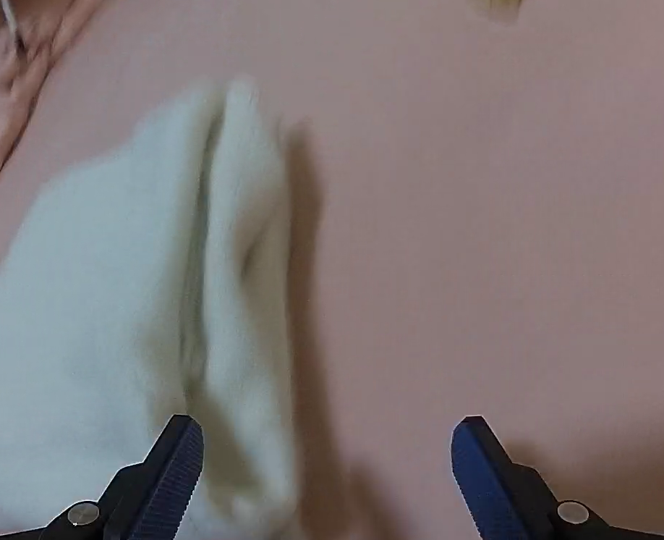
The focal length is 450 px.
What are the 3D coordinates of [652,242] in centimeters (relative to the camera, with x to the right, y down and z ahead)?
(13.8, -1.5, 15.7)

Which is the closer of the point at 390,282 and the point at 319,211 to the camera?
the point at 390,282

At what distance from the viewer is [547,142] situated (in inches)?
7.97

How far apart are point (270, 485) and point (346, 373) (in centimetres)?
6.3

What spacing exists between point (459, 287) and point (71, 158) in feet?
1.70

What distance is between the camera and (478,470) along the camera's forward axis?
95mm

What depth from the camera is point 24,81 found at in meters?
0.71

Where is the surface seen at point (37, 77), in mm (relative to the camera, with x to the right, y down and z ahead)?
(-628, -434, 745)

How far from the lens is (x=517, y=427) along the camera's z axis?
15.4 cm

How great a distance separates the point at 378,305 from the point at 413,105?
0.13 metres

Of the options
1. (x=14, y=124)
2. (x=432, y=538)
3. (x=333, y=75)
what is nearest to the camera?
(x=432, y=538)

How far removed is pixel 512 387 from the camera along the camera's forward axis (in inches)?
6.38

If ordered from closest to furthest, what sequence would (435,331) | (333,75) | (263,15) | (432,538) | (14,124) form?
(432,538) < (435,331) < (333,75) < (263,15) < (14,124)

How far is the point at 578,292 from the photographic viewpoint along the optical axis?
0.543 feet

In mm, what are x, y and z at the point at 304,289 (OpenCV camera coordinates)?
(-14, 10, 229)

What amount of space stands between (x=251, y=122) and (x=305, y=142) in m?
0.06

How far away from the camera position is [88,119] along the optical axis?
0.53 metres

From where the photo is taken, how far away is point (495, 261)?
0.620 ft

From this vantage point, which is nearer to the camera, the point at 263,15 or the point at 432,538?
the point at 432,538

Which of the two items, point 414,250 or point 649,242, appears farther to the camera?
point 414,250

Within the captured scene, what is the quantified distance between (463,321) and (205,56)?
40.5 centimetres

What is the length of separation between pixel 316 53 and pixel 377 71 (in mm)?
73

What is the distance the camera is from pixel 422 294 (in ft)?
0.65
